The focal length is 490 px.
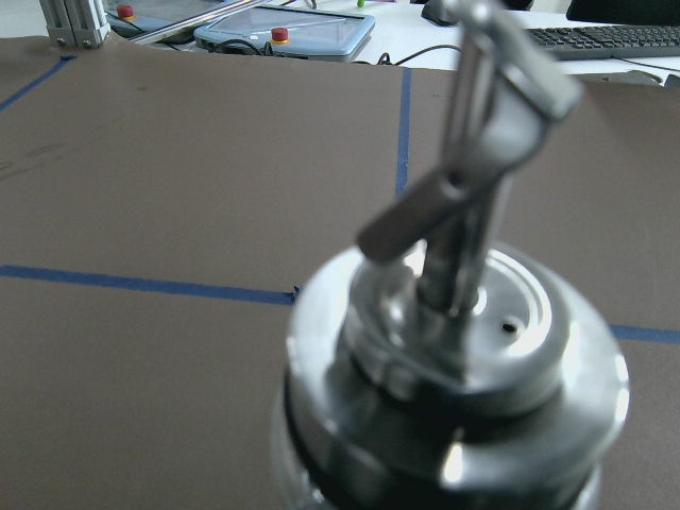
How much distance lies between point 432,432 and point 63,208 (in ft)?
1.106

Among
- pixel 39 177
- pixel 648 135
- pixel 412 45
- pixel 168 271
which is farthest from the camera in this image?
pixel 412 45

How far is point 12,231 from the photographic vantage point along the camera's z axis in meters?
0.344

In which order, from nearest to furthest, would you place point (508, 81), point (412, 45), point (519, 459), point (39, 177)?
point (508, 81) < point (519, 459) < point (39, 177) < point (412, 45)

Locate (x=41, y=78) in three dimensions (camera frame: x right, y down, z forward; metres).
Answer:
(-0.330, -0.193, 0.539)

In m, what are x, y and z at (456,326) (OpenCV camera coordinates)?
(0.033, 0.021, 0.141)

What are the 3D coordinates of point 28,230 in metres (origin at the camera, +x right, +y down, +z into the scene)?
(-0.221, -0.016, 0.346)

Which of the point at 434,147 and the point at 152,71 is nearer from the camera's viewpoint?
the point at 434,147

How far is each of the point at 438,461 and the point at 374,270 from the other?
5.8 centimetres

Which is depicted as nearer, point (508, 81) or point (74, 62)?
point (508, 81)

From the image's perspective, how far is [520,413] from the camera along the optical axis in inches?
5.33

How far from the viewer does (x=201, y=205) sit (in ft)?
1.231

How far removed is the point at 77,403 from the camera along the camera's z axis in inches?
9.69

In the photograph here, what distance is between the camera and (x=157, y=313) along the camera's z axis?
29.2 centimetres

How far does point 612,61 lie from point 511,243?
778mm

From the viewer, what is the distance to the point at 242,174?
1.343 feet

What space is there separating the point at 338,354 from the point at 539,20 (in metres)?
1.175

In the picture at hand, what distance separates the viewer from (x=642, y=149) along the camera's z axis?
46.9 cm

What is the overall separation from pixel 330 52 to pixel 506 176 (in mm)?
785

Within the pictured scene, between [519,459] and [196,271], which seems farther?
[196,271]

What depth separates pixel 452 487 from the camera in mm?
128

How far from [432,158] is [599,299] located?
18.9cm

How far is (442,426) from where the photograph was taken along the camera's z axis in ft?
0.442
